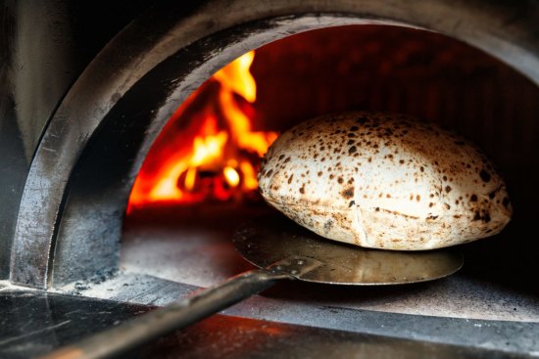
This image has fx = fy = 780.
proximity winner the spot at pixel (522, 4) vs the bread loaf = the spot at pixel (522, 4)
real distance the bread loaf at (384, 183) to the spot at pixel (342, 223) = 5.3cm
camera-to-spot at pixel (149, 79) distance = 71.1cm
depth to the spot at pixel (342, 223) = 70.1cm
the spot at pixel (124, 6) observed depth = 70.5cm
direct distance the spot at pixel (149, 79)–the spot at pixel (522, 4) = 32.8cm
